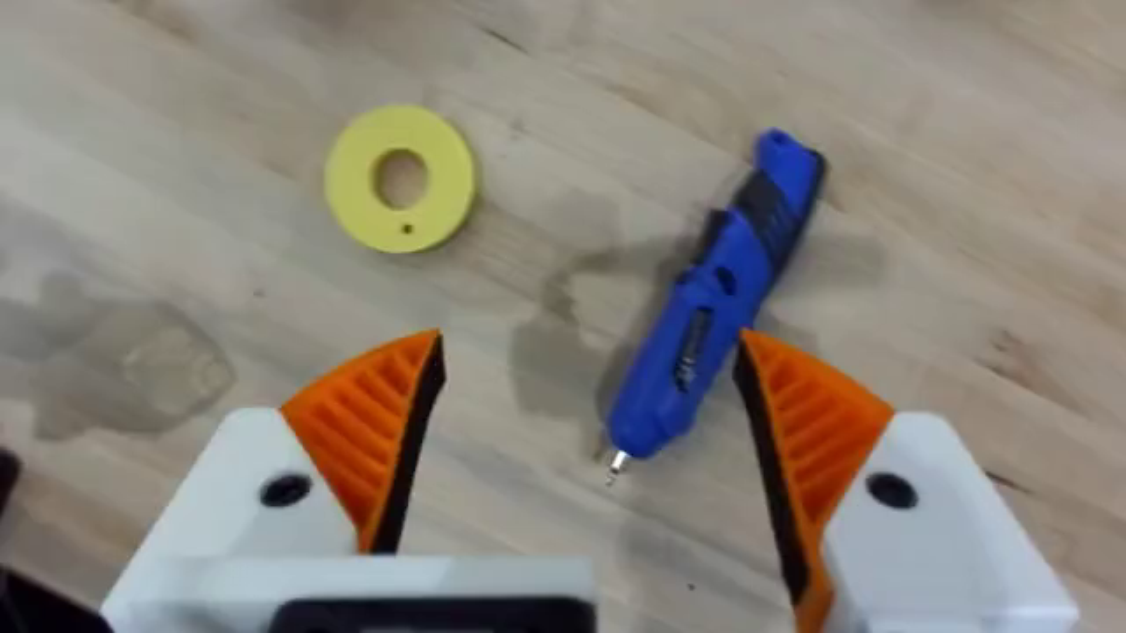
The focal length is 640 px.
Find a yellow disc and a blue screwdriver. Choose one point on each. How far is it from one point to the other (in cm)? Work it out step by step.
Yellow disc: at (393, 129), depth ≈ 38.2 cm
Blue screwdriver: at (752, 231), depth ≈ 35.9 cm
Offset in the image plane ≈ 21.6 cm
Depth offset = 38.2 - 35.9 = 2.3 cm
Total distance = √(offset in the image plane² + depth offset²) = √(21.6² + 2.3²) = 21.7 cm
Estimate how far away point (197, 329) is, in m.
0.413
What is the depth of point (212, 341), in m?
0.413
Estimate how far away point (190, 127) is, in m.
0.403
